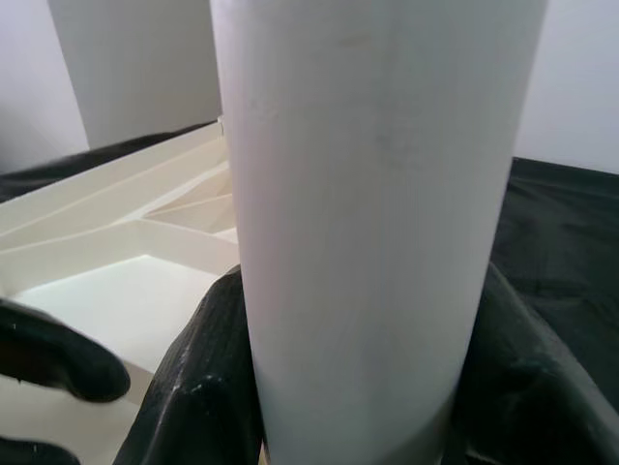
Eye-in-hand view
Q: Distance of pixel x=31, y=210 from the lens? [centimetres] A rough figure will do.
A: 31
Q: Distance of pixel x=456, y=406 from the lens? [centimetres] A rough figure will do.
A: 6
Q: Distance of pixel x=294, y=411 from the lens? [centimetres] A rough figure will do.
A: 6
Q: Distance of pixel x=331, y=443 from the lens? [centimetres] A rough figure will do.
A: 6
